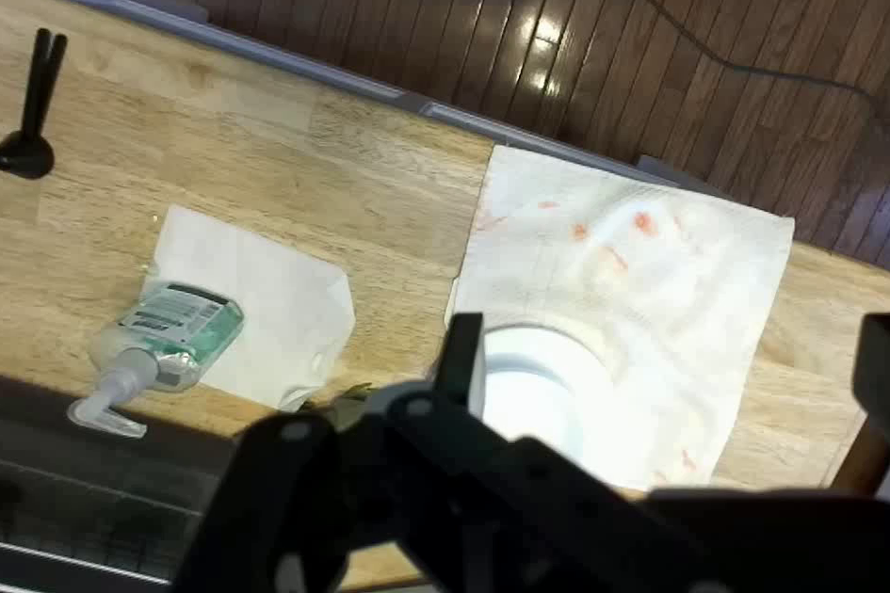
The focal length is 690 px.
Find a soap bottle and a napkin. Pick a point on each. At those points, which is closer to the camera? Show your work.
Soap bottle: at (154, 351), depth ≈ 47.1 cm
Napkin: at (615, 260), depth ≈ 58.0 cm
Depths: 47.1 < 58.0
Closer to the camera: soap bottle
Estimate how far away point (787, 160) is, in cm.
153.4
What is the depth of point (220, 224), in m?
0.557
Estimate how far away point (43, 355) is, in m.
0.580
